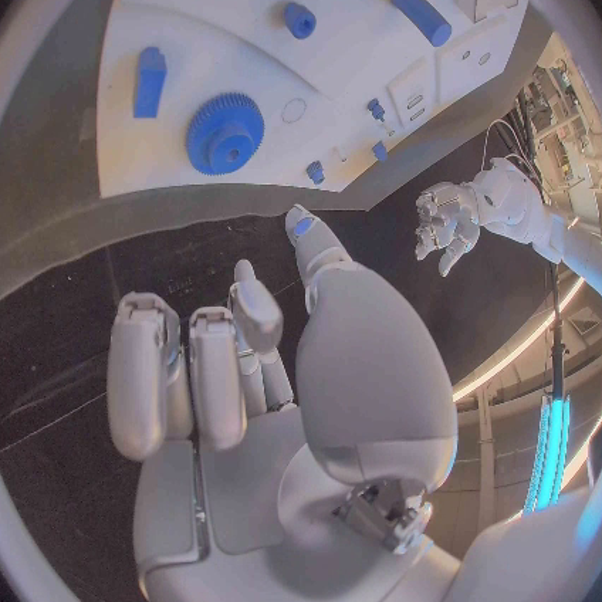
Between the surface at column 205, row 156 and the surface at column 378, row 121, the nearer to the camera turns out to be the surface at column 205, row 156.
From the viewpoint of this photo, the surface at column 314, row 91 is 12.6 cm away.
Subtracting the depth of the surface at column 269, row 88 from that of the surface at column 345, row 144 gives 11.9 cm.
